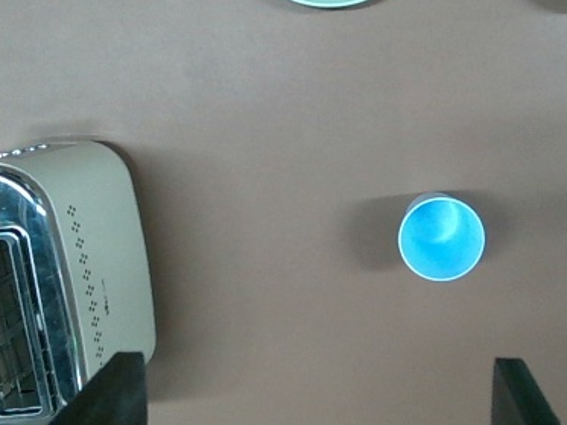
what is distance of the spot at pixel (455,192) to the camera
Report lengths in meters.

about 0.589 m

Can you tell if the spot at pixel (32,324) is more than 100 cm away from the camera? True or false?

false

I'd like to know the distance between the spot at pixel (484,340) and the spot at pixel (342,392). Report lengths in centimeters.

about 16.3 cm

